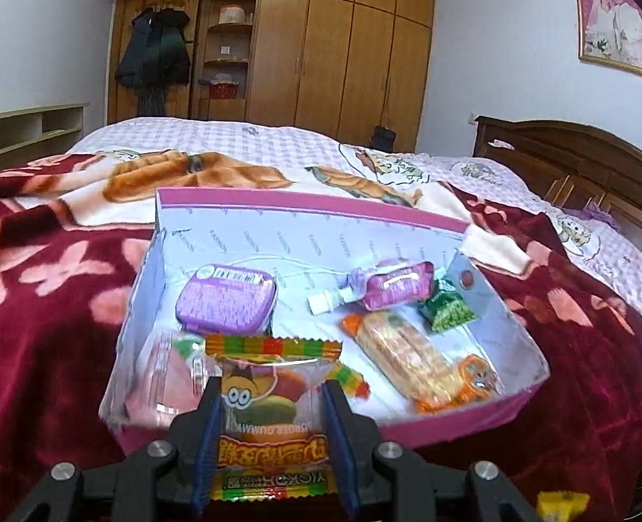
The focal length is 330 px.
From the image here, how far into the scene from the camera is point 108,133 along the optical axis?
0.79 metres

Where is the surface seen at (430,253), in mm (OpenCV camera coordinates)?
(104, -9, 300)

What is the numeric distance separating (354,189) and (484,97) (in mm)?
2061

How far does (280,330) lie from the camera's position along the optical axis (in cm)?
23.9

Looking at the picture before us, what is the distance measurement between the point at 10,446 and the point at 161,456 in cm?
13.5

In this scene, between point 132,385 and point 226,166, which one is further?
point 226,166

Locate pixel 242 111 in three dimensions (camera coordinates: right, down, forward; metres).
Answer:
(-0.640, -1.343, 2.636)

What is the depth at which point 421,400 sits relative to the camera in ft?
0.62

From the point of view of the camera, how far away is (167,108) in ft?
8.79

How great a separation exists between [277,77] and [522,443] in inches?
112.09

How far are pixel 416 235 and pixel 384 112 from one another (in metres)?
2.87

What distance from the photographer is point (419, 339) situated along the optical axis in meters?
0.23

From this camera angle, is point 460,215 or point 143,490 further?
point 460,215

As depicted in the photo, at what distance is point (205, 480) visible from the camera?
0.211ft

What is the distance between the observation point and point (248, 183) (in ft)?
1.85

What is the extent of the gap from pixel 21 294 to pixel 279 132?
2.955 feet

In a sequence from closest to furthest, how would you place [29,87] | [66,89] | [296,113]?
1. [29,87]
2. [66,89]
3. [296,113]

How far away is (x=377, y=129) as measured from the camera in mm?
2780

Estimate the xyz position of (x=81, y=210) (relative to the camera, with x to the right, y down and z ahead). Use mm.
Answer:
(-309, -78, 343)

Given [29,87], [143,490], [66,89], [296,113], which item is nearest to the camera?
[143,490]

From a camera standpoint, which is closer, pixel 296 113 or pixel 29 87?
pixel 29 87

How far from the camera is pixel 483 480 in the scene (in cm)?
5.9

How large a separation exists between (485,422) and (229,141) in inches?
34.11
